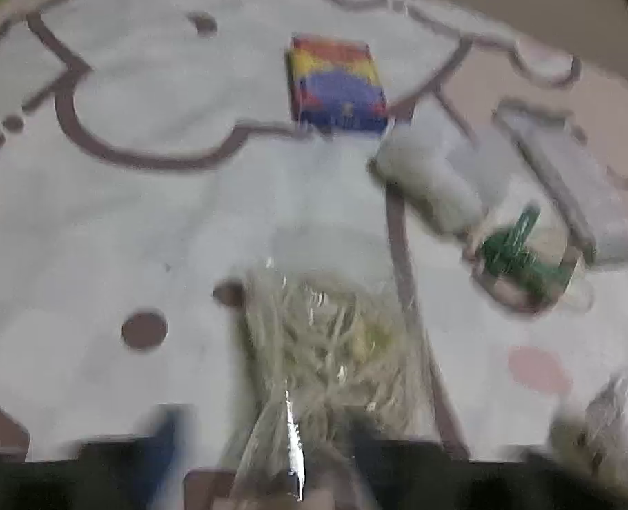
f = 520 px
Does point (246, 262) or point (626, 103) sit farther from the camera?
point (626, 103)
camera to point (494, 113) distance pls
approx. 0.379 m
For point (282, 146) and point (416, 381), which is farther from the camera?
point (282, 146)
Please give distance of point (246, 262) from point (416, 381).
approx. 0.099 m
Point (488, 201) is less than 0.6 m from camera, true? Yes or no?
yes
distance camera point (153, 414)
approx. 0.191 m
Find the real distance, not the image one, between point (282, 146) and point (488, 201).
approx. 0.124 m
